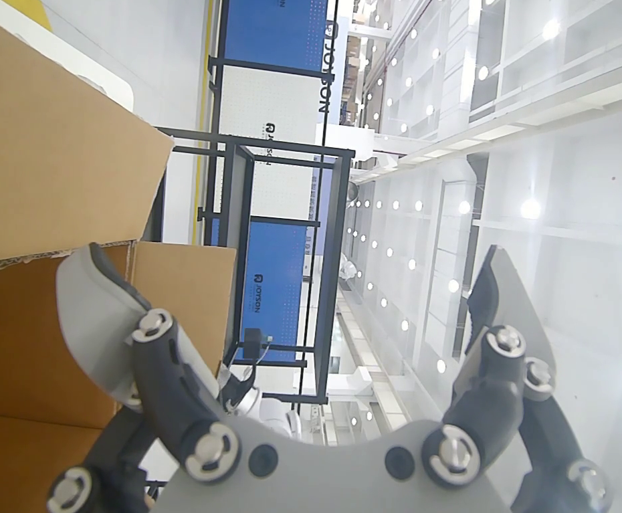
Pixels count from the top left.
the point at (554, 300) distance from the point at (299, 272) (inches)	129.2
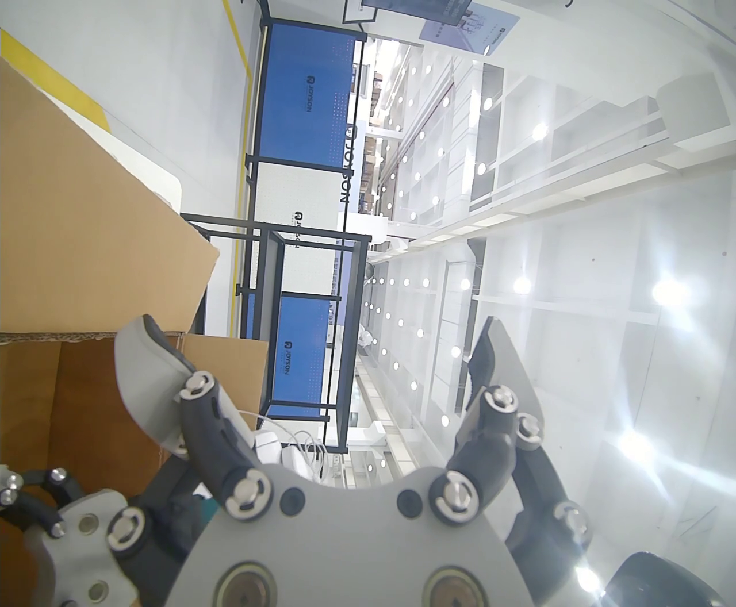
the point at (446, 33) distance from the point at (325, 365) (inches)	144.8
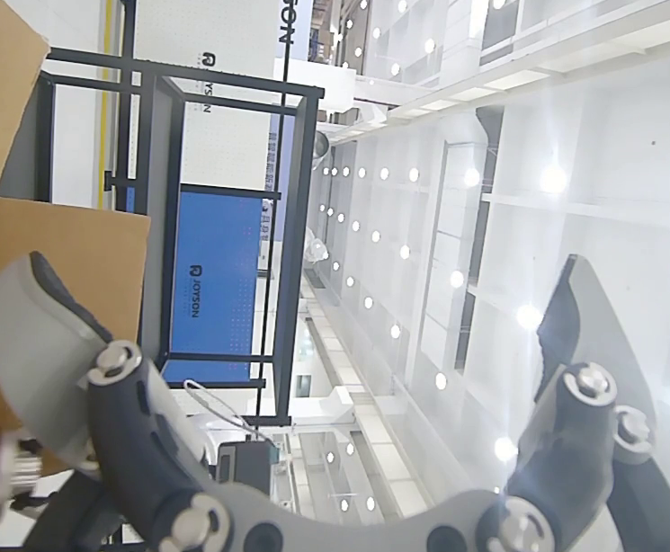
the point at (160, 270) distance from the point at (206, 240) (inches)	75.9
